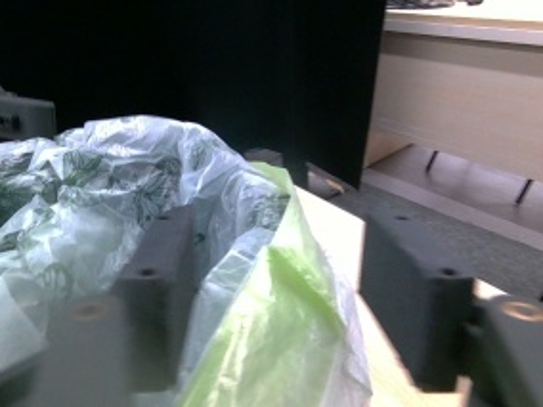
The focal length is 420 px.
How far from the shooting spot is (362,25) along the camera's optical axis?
4.483 ft

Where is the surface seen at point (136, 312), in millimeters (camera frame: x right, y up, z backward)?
(-25, -20, -76)

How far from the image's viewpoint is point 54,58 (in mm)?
1183

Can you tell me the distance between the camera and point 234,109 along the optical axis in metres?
1.741

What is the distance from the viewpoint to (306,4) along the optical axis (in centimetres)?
148.4

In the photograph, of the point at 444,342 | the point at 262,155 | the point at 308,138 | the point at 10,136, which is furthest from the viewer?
the point at 262,155

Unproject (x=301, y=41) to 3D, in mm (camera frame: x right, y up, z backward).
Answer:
(108, 608, -1573)

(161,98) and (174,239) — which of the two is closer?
(174,239)

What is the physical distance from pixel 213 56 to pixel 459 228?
3.799 feet

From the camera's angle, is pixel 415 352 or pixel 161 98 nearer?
pixel 415 352

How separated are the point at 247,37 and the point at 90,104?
26.35 inches

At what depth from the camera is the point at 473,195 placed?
1.855 metres

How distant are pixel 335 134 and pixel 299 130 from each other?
19.1cm

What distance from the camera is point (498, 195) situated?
184.2cm

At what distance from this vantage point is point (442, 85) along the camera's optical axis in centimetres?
160.2

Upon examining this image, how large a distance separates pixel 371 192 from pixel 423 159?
42.7cm

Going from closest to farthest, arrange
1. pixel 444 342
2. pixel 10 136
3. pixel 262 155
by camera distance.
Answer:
pixel 444 342 → pixel 10 136 → pixel 262 155

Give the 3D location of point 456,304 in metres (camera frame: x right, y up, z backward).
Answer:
(0.032, -0.018, -0.075)

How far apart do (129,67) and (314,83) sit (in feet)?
2.255

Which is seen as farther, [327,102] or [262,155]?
[262,155]

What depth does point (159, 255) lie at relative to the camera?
0.085 m

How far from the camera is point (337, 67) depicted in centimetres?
150.6

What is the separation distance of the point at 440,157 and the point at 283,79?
0.973m
